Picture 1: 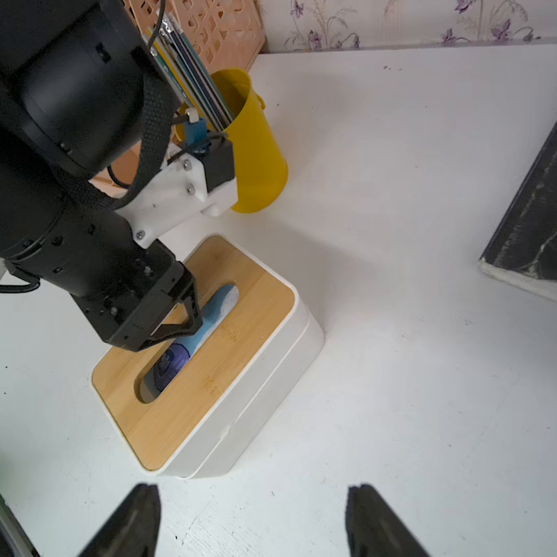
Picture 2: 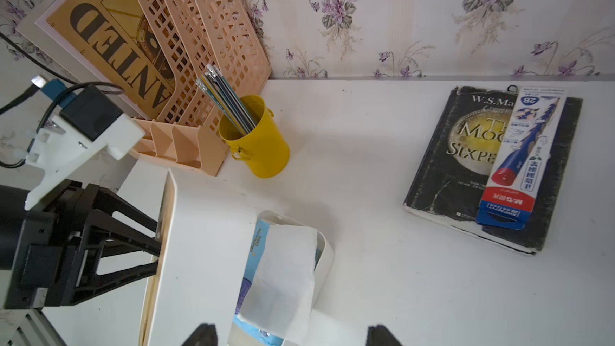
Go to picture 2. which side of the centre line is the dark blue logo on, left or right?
Right
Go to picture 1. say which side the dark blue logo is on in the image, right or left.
Left
